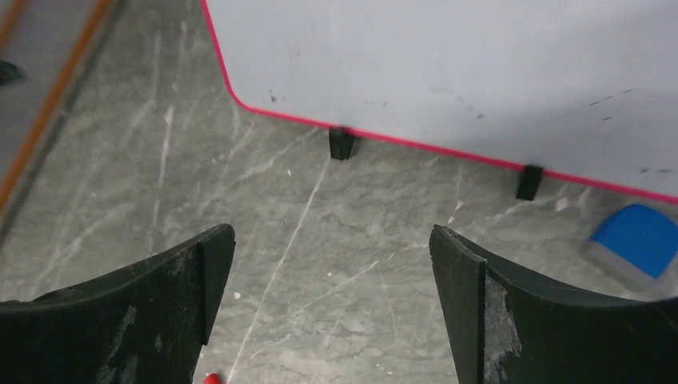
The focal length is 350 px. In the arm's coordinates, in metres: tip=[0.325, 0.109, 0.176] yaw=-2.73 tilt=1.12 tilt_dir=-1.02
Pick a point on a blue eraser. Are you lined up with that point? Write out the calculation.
Blue eraser: pixel (634, 239)
Going straight down, the gripper lands at: (393, 253)
Gap right in the image ≈ 0.171 m
Gap up in the image ≈ 0.006 m
Image right, in the arm's axes = (cos(yaw), sin(yaw)) = (cos(-2.73), sin(-2.73)) = (-0.916, -0.400)
Image up, in the arm's axes = (-sin(yaw), cos(yaw)) = (0.400, -0.916)
Move = gap right × image right + gap up × image up = 0.171 × (-0.916, -0.400) + 0.006 × (0.400, -0.916) = (-0.154, -0.074) m
New position = tip + move = (0.325, 0.109) + (-0.154, -0.074) = (0.171, 0.035) m
Distance to move = √((-0.154)² + (-0.074)²) = 0.171 m
Lined up (within 0.02 m)? 0.171 ≥ 0.02, so no
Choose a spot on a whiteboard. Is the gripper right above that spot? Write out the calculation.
Whiteboard: pixel (526, 82)
Going straight down, the gripper lands at: (393, 253)
Gap right in the image ≈ 0.101 m
Gap up in the image ≈ 0.102 m
Image right, in the arm's axes = (cos(yaw), sin(yaw)) = (cos(-2.73), sin(-2.73)) = (-0.916, -0.400)
Image up, in the arm's axes = (-sin(yaw), cos(yaw)) = (0.400, -0.916)
Move = gap right × image right + gap up × image up = 0.101 × (-0.916, -0.400) + 0.102 × (0.400, -0.916) = (-0.052, -0.134) m
New position = tip + move = (0.325, 0.109) + (-0.052, -0.134) = (0.273, -0.025) m
Distance to move = √((-0.052)² + (-0.134)²) = 0.144 m
Lined up (within 0.02 m)? 0.144 ≥ 0.02, so no
